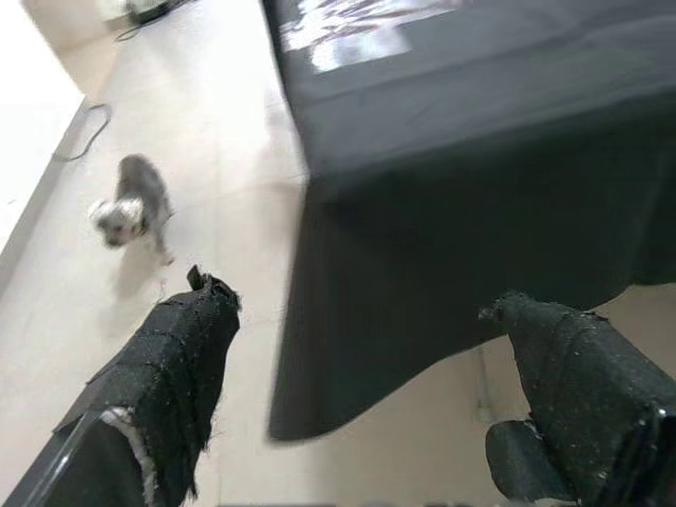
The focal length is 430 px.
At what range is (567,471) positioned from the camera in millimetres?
75

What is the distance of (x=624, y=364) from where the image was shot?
0.219 ft

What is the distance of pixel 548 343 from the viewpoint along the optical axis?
8.4 centimetres

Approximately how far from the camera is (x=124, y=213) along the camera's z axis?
1.129 m

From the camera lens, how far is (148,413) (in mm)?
63

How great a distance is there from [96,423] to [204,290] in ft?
0.122

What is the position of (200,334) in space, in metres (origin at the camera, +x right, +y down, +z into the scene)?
(-0.027, 0.015, 0.080)

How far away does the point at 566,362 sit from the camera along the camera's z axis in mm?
77

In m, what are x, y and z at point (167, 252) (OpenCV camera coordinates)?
(-0.496, -0.002, 1.205)

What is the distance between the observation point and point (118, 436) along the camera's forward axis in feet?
0.199

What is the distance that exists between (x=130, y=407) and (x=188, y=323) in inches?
0.80

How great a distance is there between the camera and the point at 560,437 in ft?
0.255

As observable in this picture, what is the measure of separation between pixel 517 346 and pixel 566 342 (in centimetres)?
2.0

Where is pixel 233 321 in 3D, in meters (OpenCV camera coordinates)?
(-0.026, 0.016, 0.102)

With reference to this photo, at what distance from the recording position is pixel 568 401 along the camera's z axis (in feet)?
0.250

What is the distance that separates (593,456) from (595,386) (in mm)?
11

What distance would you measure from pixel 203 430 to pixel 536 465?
0.064m

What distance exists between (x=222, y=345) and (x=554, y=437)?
2.68 inches
